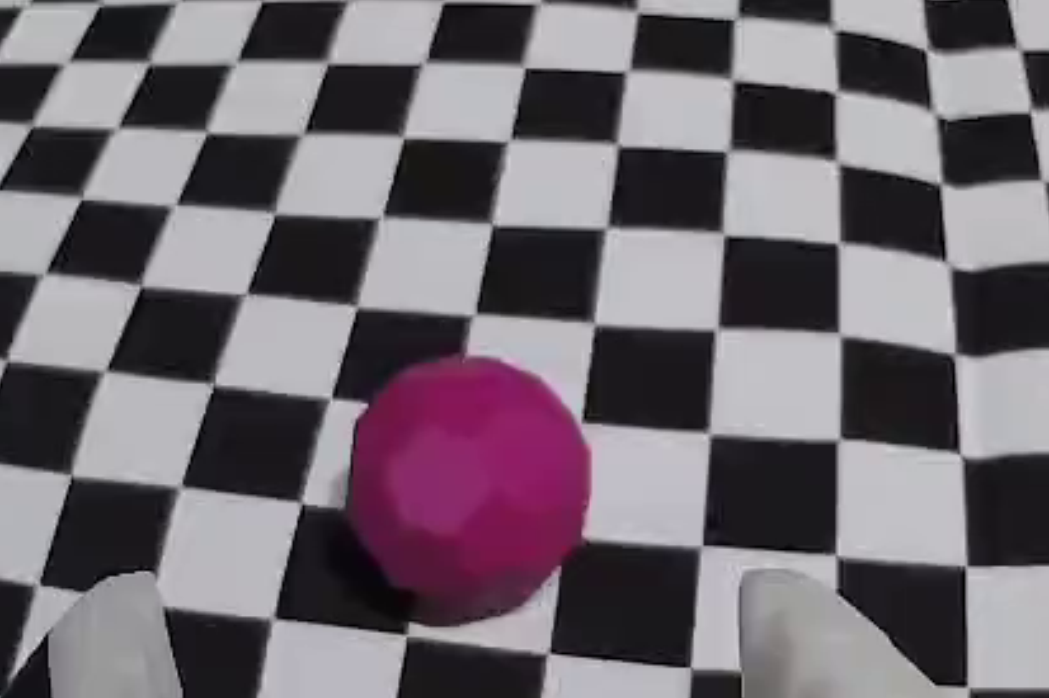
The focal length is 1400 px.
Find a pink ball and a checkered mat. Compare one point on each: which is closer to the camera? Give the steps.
Pink ball: at (471, 480), depth ≈ 17.5 cm
Checkered mat: at (775, 158), depth ≈ 25.1 cm
Compare the depths: 17.5 < 25.1
Answer: pink ball
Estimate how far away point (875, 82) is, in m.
0.266
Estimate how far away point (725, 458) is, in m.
0.213
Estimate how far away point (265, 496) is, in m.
0.208
